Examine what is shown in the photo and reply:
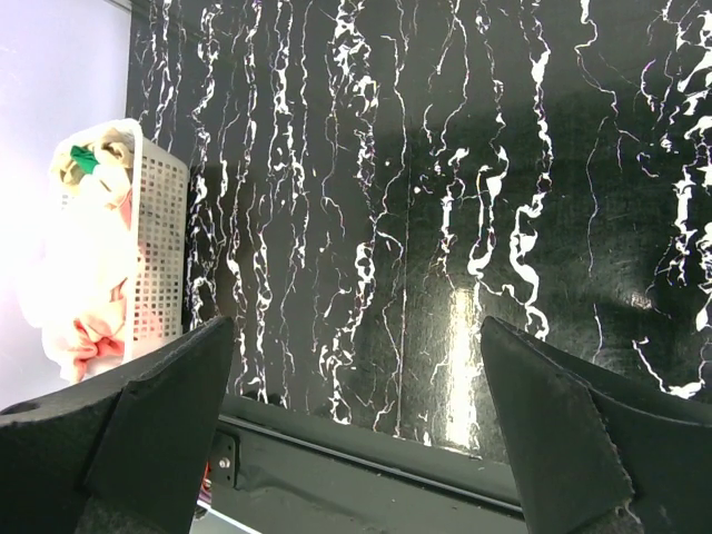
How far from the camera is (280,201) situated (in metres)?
0.558

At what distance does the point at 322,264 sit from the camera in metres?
0.515

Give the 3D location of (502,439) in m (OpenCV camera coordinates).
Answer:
(0.128, 0.151, 0.390)

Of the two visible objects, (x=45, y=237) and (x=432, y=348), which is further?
(x=45, y=237)

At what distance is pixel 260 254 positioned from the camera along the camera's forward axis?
0.573 meters

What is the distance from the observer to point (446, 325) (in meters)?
0.425

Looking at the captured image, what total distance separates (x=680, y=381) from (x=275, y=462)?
0.438 metres

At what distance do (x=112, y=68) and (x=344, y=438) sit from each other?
31.42 inches

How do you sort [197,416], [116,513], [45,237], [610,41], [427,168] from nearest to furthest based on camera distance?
[116,513] → [197,416] → [610,41] → [427,168] → [45,237]

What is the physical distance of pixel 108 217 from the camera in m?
0.578

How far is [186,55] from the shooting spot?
69.1 centimetres

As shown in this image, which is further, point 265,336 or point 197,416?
point 265,336

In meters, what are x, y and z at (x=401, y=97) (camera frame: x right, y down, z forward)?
(0.043, -0.187, 0.465)

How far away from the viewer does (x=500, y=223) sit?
400 millimetres

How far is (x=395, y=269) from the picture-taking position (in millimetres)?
460

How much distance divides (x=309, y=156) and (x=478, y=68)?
218 millimetres

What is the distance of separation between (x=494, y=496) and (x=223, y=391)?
35.0 centimetres

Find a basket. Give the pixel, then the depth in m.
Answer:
[162,256], 0.616 m
